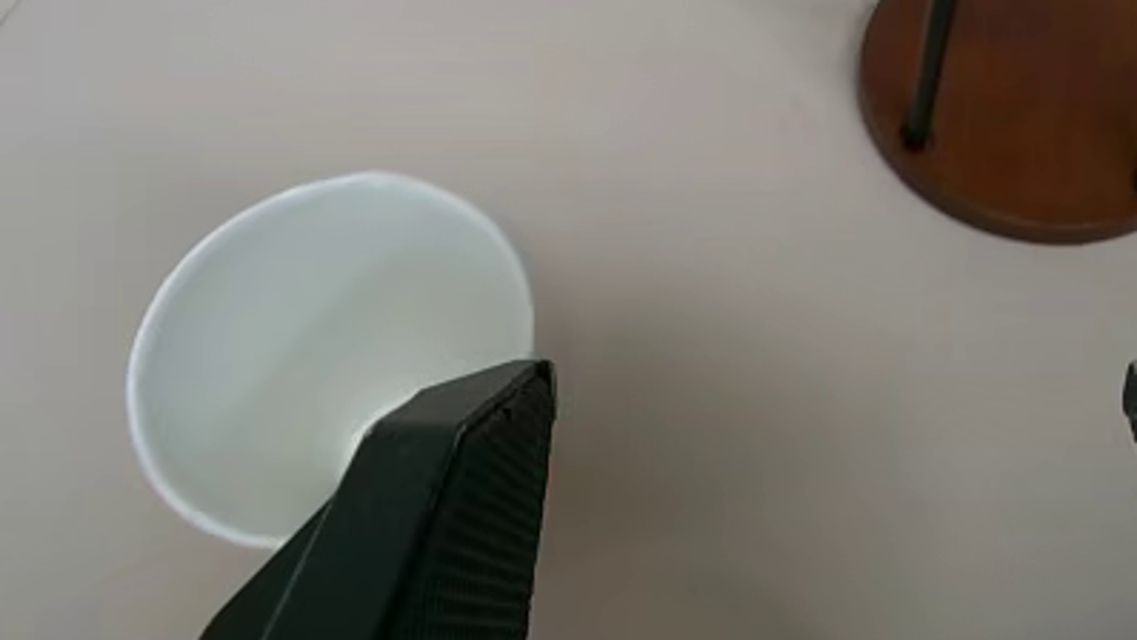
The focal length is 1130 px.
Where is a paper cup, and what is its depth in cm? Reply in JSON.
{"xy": [364, 290], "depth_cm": 24.7}
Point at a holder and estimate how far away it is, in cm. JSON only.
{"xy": [1081, 121], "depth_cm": 30.9}
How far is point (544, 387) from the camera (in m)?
0.10
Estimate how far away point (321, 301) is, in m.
0.25
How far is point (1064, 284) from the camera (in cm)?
30.2
